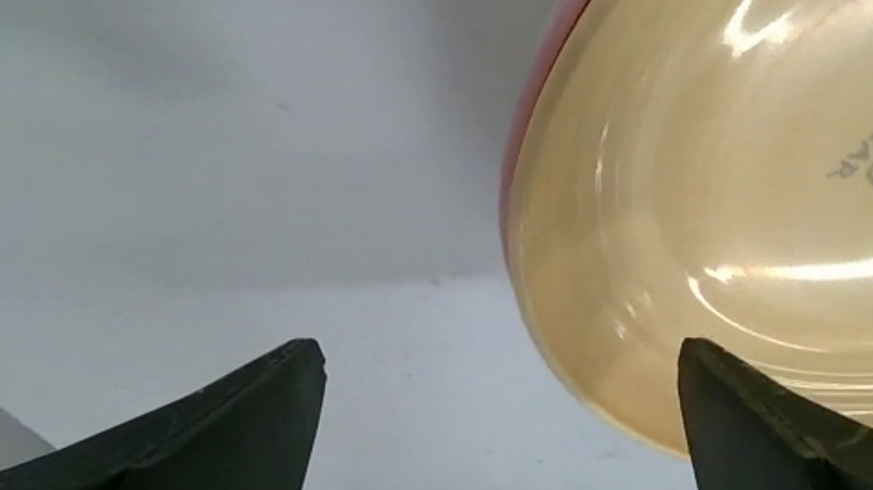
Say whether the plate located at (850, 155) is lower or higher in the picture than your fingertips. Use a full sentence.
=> The plate located at (850, 155) is higher in the picture.
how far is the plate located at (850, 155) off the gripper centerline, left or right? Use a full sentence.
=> The side-to-side move that centers the gripper on the plate located at (850, 155) is 7.6 cm right.
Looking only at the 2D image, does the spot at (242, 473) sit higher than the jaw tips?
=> No.
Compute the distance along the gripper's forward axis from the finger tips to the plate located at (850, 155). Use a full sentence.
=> Moving straight along its axis, the tool tip reaches the level of the plate located at (850, 155) after 3.4 cm.
